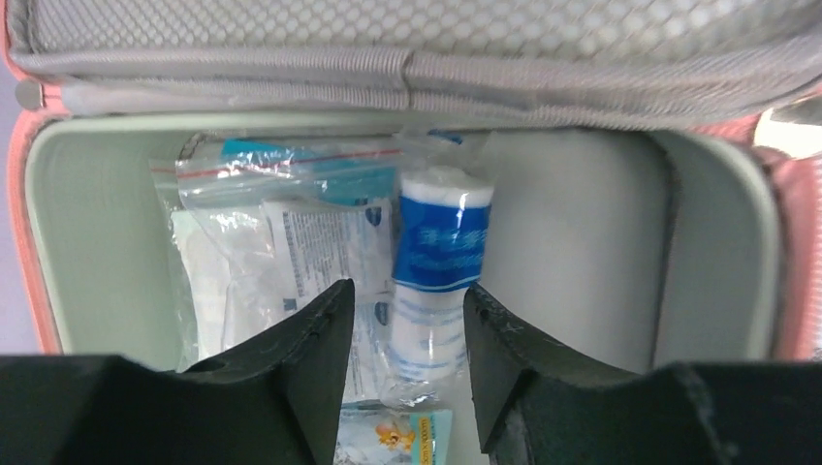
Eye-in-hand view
With the gripper as reference, the green packet seen at (386,436) sits to the left.
The depth of the green packet seen at (386,436) is 19.6 centimeters.
